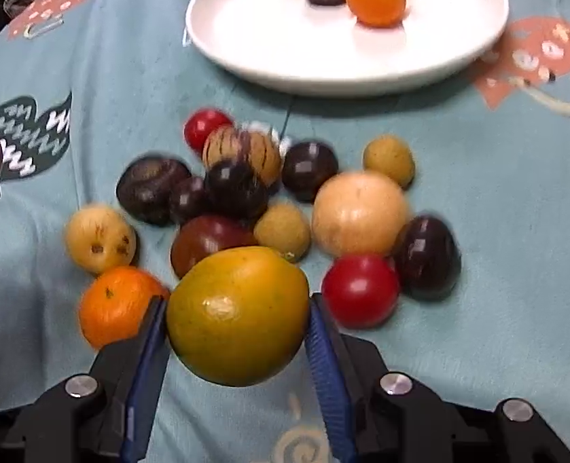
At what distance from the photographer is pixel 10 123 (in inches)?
12.76

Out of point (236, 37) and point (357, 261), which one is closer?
point (357, 261)

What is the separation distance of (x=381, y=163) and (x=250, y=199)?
0.069 metres

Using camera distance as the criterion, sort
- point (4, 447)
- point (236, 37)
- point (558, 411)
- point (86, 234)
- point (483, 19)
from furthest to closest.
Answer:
point (236, 37), point (483, 19), point (86, 234), point (558, 411), point (4, 447)

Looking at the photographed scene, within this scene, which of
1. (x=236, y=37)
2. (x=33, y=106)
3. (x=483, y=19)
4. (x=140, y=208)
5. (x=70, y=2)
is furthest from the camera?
(x=70, y=2)

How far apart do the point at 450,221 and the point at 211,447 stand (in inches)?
5.98

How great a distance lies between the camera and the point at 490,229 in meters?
0.189

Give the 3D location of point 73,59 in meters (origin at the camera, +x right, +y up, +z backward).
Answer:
(-0.215, 0.176, -0.363)

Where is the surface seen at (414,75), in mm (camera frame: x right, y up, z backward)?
(73, 85, -213)

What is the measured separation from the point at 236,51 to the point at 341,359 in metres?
0.267

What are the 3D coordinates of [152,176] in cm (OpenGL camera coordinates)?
(-7.3, 3.0, -22.1)

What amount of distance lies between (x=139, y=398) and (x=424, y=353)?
12.7cm

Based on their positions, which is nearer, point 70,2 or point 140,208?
point 140,208

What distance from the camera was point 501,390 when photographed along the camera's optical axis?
0.149m

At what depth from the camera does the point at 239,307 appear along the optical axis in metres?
0.102

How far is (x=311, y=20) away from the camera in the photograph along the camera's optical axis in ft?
1.011

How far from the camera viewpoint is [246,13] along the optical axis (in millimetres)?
328

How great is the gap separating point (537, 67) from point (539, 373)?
21.3cm

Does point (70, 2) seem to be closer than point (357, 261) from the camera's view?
No

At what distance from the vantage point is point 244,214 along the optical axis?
7.45 inches

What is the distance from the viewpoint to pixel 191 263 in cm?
17.8

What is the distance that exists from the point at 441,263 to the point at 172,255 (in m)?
0.117

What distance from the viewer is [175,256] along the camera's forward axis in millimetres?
184
